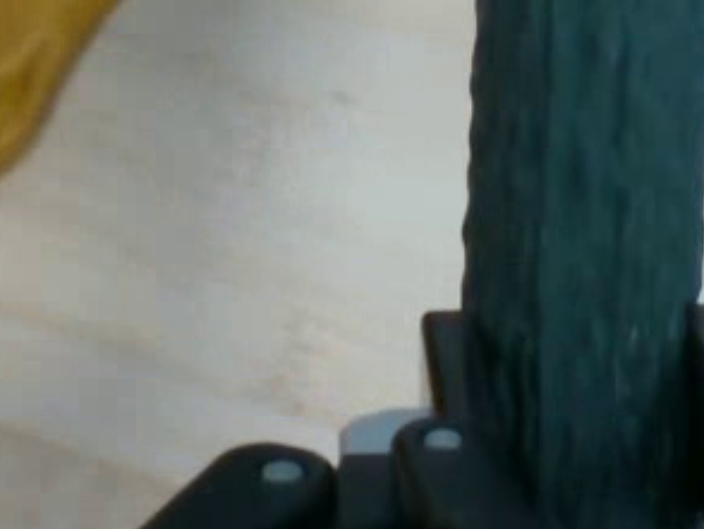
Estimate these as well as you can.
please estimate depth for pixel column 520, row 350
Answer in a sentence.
The image puts pixel column 520, row 350 at a depth of 17.6 cm.
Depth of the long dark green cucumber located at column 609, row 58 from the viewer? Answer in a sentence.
Judging by eye, the long dark green cucumber located at column 609, row 58 is 17.5 cm from the camera.
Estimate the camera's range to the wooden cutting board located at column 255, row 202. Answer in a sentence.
In camera coordinates, the wooden cutting board located at column 255, row 202 has a depth of 34.3 cm.
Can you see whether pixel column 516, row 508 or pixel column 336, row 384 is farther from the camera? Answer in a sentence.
When pixel column 516, row 508 and pixel column 336, row 384 are compared by camera distance, the farther is pixel column 336, row 384.
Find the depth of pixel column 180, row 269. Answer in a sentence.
The distance from the camera to pixel column 180, row 269 is 33.6 cm.
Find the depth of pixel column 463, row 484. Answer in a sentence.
Looking through the camera, pixel column 463, row 484 is about 13.5 cm away.
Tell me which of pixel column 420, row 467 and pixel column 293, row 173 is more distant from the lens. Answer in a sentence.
Comparing pixel column 420, row 467 with pixel column 293, row 173, the object at greater depth is pixel column 293, row 173.
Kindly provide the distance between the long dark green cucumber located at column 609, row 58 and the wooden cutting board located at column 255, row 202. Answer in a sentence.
The Euclidean distance from the long dark green cucumber located at column 609, row 58 to the wooden cutting board located at column 255, row 202 measures 17.6 cm.
